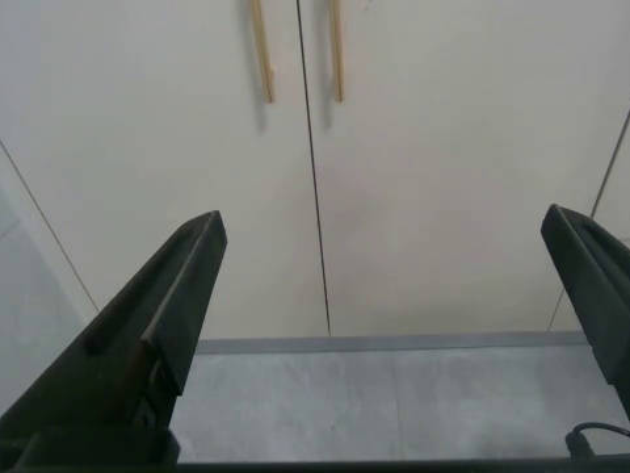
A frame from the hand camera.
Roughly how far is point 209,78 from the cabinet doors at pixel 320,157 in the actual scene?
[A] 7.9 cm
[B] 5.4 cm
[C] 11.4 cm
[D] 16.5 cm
D
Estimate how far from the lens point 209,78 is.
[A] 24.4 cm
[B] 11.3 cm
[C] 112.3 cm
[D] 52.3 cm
D
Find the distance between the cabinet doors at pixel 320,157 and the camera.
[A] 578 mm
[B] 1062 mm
A
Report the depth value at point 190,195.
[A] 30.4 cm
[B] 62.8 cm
B
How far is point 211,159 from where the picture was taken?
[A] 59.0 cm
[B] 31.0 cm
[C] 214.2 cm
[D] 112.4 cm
A
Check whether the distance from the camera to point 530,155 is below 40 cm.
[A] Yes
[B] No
B
